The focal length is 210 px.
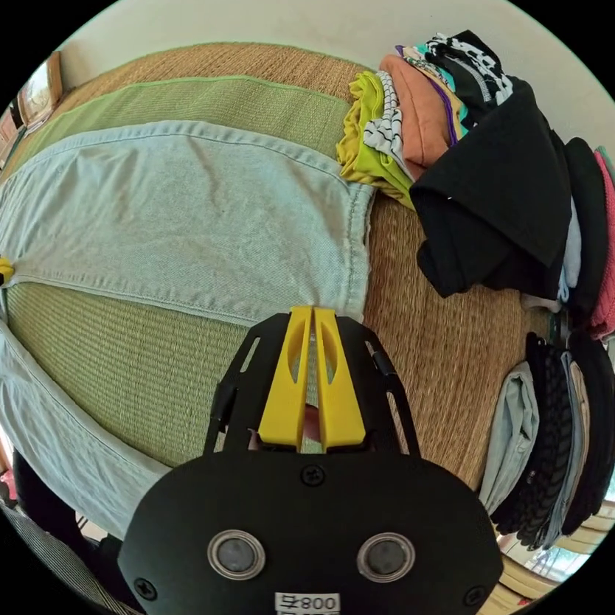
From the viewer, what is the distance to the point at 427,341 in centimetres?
19.7

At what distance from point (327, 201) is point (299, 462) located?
198 mm

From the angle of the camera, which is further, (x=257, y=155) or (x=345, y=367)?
(x=257, y=155)

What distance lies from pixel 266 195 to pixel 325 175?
0.064 meters

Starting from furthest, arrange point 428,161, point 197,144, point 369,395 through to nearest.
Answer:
point 197,144
point 428,161
point 369,395

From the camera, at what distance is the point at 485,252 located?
0.091 metres

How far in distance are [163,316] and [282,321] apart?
119 millimetres

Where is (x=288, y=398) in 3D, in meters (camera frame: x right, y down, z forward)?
(-0.007, 0.032, 0.069)

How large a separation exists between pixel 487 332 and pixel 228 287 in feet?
1.065

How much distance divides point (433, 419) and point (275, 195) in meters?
0.292

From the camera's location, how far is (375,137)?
0.137 meters

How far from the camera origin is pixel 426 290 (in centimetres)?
20.3

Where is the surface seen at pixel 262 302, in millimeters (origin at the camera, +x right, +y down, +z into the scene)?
(-37, -4, 164)

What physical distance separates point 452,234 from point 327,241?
10.2 centimetres

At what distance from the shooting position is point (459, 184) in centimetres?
7.8

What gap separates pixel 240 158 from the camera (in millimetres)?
173

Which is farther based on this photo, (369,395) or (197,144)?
(197,144)

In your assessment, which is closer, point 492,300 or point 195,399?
point 195,399

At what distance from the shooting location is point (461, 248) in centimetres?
9.9

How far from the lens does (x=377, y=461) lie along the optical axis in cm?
4.5

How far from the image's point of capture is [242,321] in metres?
0.161

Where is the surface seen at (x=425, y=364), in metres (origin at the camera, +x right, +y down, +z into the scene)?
(0.126, 0.060, 0.194)

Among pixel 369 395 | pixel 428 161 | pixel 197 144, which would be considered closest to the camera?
pixel 369 395
